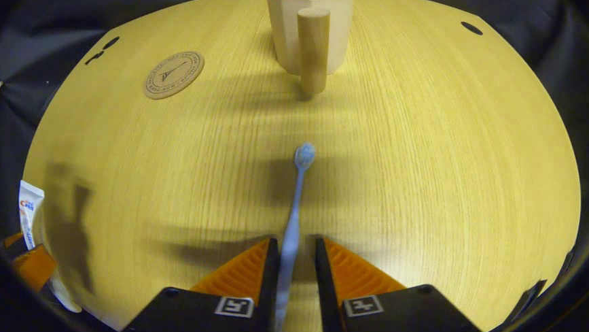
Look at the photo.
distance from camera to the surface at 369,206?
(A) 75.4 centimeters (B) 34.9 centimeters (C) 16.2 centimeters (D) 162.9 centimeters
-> C
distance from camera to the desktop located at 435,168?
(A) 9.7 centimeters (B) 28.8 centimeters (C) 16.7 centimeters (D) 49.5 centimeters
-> C
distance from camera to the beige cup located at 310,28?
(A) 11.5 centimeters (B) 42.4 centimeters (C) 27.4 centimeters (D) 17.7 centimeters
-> A
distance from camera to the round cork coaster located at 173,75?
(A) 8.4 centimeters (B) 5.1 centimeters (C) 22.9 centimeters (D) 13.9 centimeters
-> C
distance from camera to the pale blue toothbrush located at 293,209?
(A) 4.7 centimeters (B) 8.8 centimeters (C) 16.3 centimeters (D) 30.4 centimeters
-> C
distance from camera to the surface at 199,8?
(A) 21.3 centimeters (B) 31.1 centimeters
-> B
